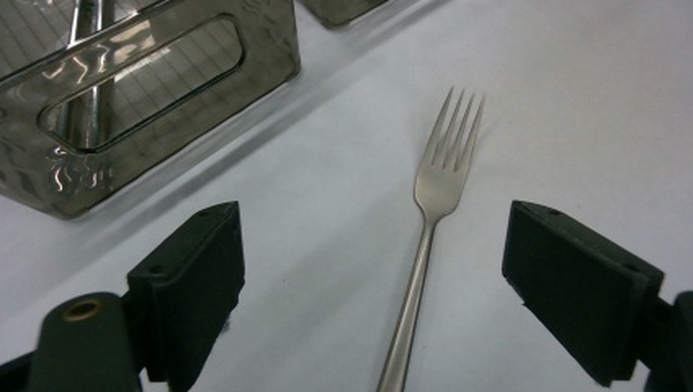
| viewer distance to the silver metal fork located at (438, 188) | 180 mm |
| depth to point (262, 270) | 165 mm |
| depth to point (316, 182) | 182 mm |
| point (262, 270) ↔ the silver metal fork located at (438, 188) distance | 95 mm |
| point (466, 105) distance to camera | 200 mm |
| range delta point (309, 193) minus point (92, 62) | 58 mm |
